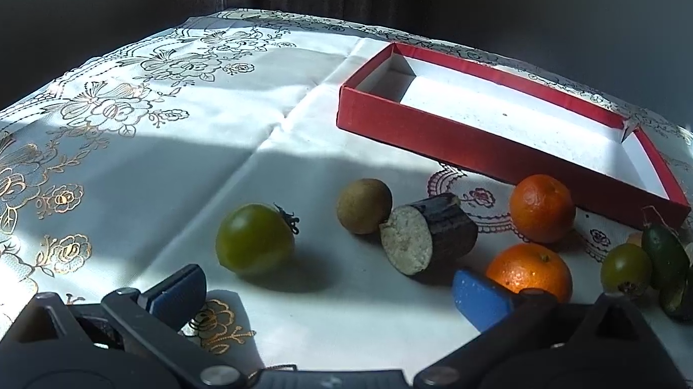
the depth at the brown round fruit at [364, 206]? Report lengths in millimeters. 186 millimeters from the camera.
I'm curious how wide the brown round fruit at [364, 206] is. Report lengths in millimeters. Best guess: 28 millimeters.
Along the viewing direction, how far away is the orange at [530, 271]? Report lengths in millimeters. 141 millimeters, roughly.
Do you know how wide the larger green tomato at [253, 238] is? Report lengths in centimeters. 3.4 centimeters or so.
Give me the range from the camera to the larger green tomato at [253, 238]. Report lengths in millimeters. Maybe 153 millimeters.
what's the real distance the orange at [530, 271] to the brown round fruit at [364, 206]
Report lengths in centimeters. approx 8.6 centimeters
